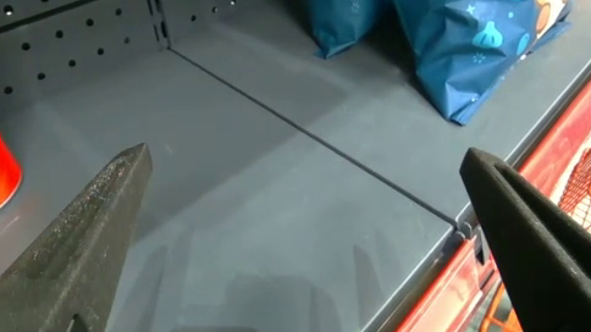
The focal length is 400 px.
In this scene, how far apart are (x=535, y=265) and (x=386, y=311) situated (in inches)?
3.64

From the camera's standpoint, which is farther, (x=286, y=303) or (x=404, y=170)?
(x=404, y=170)

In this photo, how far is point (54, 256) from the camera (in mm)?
77

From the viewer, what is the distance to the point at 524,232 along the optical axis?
9.4 cm

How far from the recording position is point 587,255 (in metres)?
0.085

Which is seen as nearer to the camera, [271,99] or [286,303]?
[286,303]

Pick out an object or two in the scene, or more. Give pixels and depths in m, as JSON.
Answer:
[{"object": "grey shelf", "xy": [287, 238], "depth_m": 0.193}]

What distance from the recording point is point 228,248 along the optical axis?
18.8 centimetres

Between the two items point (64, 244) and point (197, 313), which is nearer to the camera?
point (64, 244)

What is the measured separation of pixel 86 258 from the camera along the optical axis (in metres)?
0.078

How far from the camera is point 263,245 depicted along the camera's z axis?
0.190 metres

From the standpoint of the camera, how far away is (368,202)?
0.693 feet

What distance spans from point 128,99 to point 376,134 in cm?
16.6

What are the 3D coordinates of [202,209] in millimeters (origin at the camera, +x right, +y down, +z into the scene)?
(-48, 22, 204)

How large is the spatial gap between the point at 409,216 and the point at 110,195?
5.97 inches

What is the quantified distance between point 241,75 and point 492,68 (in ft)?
0.579

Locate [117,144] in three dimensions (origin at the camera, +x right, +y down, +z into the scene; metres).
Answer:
(-0.108, -0.013, 0.238)

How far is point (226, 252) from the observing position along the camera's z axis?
0.186 metres
